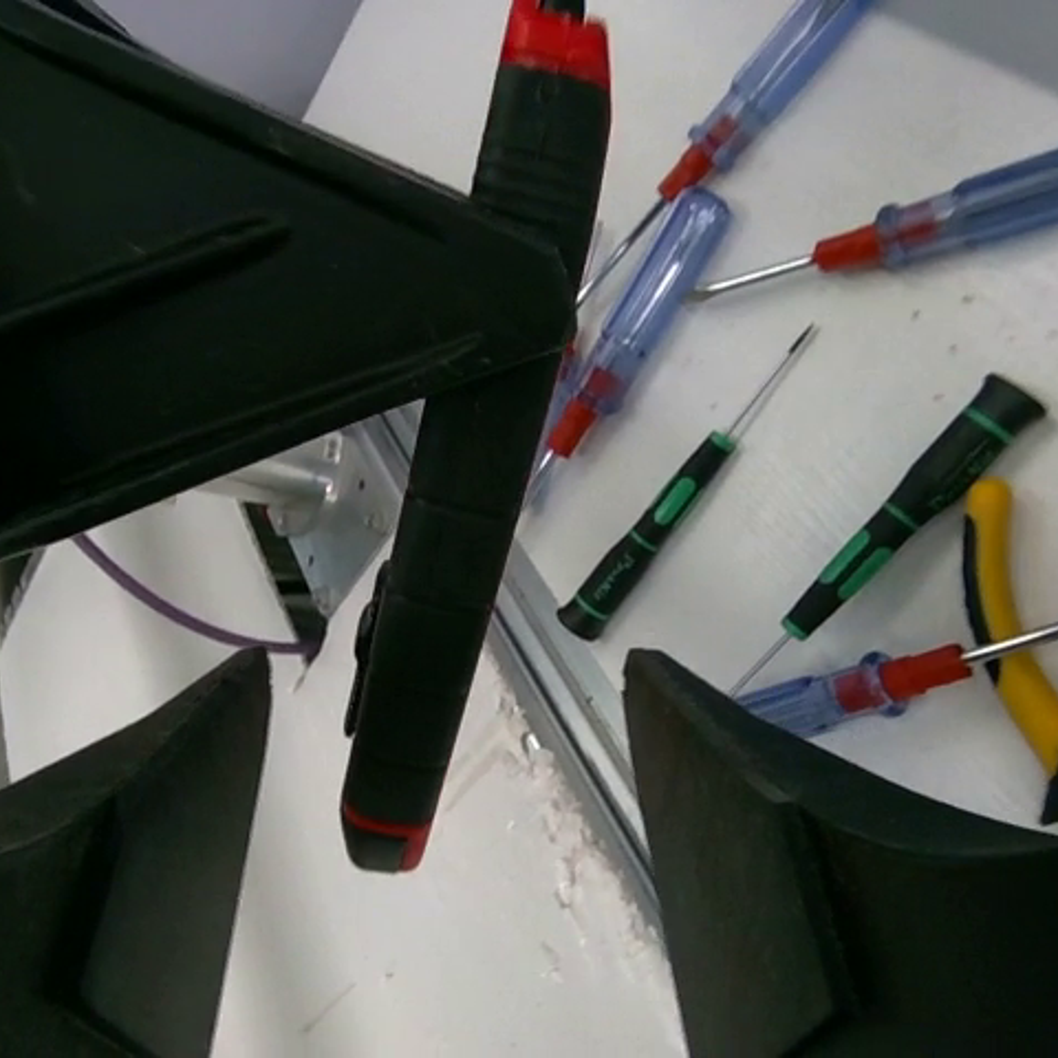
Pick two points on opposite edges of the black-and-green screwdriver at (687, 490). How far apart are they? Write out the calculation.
Actual span: about 14.2 cm
Edge pixels: (571, 632), (810, 340)
Span in the image = sqrt((810 - 571)^2 + (632 - 340)^2) = 377 px
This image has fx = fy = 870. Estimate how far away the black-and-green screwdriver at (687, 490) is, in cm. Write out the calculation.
Distance = focal length * actual span / span in the image = 870 * 14.2 / 377 = 32.8 cm
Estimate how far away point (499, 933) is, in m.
0.367
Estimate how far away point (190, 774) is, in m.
0.104
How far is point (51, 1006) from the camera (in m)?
0.069
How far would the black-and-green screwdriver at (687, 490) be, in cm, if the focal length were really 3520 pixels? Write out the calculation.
Distance = focal length * actual span / span in the image = 3520 * 14.2 / 377 = 132.6 cm
